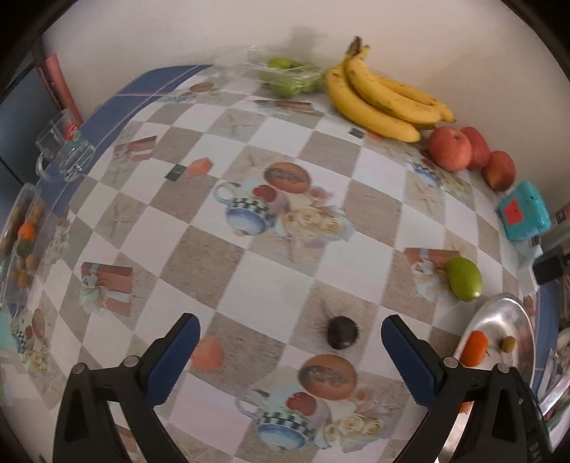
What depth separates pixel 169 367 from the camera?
68 mm

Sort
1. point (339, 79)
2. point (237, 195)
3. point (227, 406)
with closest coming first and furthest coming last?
1. point (227, 406)
2. point (237, 195)
3. point (339, 79)

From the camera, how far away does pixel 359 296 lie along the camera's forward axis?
18.5cm

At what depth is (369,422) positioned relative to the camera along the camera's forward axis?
141 mm

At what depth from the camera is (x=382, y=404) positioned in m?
0.149

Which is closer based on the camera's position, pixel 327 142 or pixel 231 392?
pixel 231 392

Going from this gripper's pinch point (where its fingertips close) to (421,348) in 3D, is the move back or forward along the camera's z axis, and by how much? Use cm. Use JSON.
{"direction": "back", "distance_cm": 5.9}

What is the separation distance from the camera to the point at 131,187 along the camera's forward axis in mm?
214

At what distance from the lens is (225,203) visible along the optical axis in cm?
21.1

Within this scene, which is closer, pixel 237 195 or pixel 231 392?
pixel 231 392

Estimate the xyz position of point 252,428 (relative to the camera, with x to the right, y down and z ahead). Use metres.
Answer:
(-0.030, 0.148, 0.137)

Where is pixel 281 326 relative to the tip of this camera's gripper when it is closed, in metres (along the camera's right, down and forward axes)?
(-0.005, 0.027, 0.042)

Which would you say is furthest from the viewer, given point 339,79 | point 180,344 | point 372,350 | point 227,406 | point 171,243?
point 339,79

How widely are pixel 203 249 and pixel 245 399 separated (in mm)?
137

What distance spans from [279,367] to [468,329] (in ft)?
0.583

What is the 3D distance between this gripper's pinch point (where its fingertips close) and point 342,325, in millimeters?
54

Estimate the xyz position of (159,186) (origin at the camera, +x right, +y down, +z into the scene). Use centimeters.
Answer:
(-15.1, -7.6, 21.6)

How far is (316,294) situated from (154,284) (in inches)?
5.94

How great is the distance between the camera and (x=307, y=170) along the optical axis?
0.230 metres

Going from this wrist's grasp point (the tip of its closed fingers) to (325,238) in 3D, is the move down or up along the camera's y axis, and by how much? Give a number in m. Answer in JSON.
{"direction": "up", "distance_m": 0.047}

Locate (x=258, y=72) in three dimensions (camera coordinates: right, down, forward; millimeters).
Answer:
(-47, -277, 254)

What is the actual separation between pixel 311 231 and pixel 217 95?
0.961 ft

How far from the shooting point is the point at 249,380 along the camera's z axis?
0.154m

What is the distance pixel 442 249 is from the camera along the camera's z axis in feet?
0.678

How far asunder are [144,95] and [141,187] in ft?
1.015

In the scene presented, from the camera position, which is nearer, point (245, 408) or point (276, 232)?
point (245, 408)

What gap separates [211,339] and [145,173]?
216 mm
